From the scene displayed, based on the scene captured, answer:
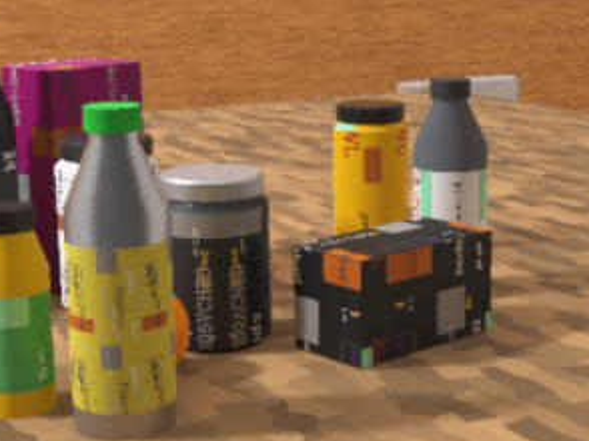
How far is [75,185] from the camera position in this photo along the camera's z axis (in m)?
0.71

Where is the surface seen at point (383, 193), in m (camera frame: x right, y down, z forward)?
(0.073, -0.022, 1.094)

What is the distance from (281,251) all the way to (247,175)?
0.28 meters

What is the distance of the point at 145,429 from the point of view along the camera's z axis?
0.72 meters

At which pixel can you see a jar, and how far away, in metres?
(221, 255), 0.843 metres

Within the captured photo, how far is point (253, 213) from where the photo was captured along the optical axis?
2.785 feet

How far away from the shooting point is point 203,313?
0.85m

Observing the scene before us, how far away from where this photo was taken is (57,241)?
99.8 cm

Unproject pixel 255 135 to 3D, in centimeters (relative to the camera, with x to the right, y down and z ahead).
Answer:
(-5.2, -11.4, 177.7)

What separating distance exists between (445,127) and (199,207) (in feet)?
0.69

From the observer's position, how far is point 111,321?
0.70 metres

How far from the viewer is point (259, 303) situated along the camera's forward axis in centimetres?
86.4

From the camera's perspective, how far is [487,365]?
0.82 metres
